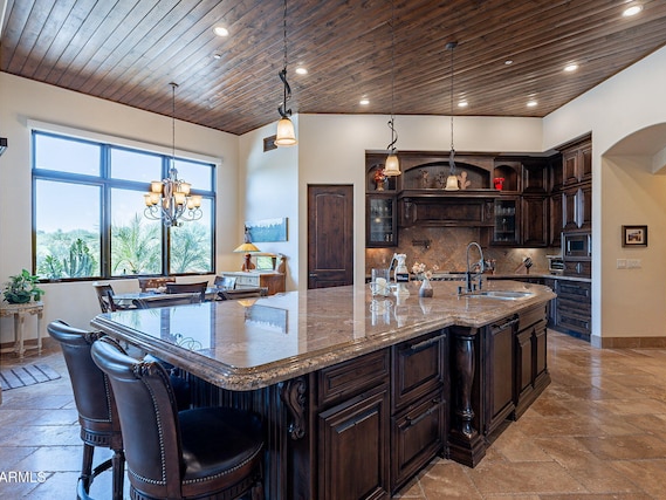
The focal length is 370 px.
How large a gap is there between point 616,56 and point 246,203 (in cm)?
598

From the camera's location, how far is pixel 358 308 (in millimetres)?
2397

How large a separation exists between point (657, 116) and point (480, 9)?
261cm

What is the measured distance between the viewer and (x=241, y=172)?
7323 millimetres

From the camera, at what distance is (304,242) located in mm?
6160

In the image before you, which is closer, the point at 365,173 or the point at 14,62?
the point at 14,62

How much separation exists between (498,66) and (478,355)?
12.4 feet

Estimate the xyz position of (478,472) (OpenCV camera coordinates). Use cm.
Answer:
(85, 131, 216)

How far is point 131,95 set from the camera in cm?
549

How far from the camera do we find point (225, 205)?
7.19 metres

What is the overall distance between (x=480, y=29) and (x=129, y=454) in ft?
14.4

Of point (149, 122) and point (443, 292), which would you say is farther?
point (149, 122)

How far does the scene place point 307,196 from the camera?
619 cm

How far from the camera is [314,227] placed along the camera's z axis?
6167 mm

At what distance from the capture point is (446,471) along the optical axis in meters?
2.17

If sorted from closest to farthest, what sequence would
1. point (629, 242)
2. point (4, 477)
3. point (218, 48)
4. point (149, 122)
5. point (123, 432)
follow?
point (123, 432) → point (4, 477) → point (218, 48) → point (629, 242) → point (149, 122)

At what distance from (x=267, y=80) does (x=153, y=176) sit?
9.13 ft

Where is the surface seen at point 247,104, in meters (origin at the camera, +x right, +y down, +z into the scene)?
(-1.35, -2.29, 5.84)

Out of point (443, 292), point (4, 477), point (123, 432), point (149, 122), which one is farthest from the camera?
point (149, 122)

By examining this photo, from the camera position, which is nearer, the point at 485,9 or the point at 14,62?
the point at 485,9

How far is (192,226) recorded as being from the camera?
6.82m

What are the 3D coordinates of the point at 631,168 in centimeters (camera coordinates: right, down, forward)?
(411, -113, 506)

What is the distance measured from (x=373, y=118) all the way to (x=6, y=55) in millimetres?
4850
